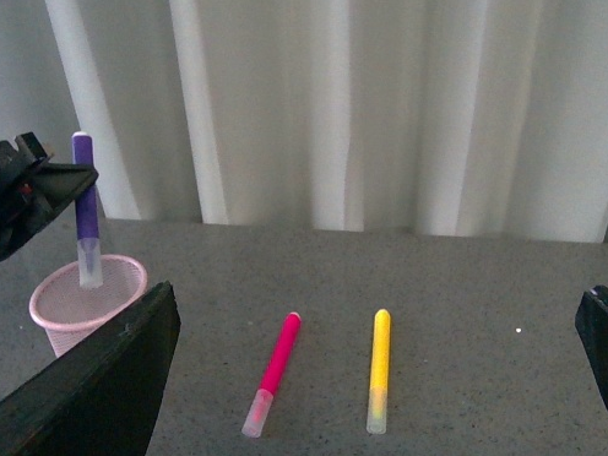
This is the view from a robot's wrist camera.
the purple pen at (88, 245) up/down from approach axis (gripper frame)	down 16.1 centimetres
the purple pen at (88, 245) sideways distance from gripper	left 19.9 centimetres
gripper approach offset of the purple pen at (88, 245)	23.4 centimetres
